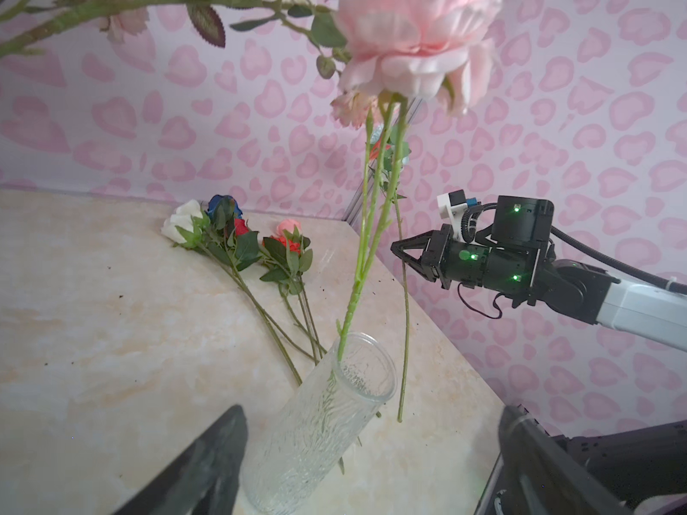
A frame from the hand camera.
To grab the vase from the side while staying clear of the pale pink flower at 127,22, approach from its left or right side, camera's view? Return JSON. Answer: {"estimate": "right"}
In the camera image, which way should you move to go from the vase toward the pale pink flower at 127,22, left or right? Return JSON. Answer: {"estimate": "left"}
